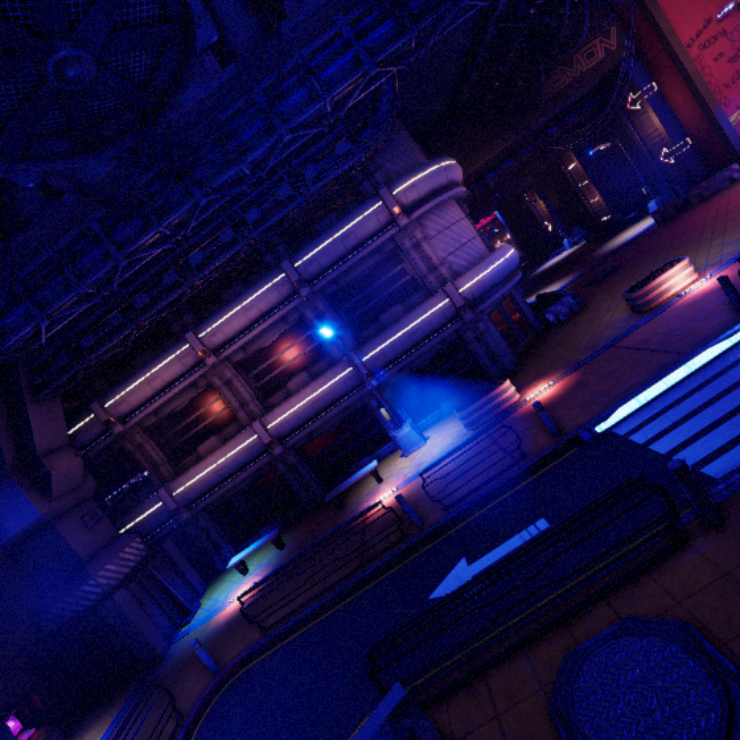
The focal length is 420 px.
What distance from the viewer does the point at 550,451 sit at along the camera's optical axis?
10.6 m

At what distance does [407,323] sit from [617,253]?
17.2 meters

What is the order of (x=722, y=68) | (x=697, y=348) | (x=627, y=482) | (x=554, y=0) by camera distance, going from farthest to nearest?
(x=722, y=68) > (x=554, y=0) > (x=697, y=348) > (x=627, y=482)

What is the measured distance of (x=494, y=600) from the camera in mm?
6245

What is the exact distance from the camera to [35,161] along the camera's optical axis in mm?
8401

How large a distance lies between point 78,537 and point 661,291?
74.1 ft

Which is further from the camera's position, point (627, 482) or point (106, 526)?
point (106, 526)

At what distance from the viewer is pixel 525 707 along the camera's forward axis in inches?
216

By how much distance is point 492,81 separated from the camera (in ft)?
70.2

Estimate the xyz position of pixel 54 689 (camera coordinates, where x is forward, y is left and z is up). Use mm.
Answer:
(14862, 11032, -11148)

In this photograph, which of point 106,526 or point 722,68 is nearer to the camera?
point 106,526

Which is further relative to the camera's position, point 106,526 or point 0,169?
point 106,526

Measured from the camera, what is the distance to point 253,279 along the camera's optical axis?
59.5 feet

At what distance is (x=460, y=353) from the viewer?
18.6 metres

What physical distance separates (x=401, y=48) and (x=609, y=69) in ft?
72.3

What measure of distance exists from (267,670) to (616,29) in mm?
34454

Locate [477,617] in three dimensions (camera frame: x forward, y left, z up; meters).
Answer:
(7.61, -1.92, -4.42)

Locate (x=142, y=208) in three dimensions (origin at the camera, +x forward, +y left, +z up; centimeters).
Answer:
(958, 520, 370)

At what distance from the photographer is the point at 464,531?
10268 mm

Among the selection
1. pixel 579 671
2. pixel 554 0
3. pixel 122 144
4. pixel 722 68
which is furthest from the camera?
pixel 722 68

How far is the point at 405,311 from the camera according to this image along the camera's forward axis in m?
18.2

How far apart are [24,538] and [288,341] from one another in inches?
471

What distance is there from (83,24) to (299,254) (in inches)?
416
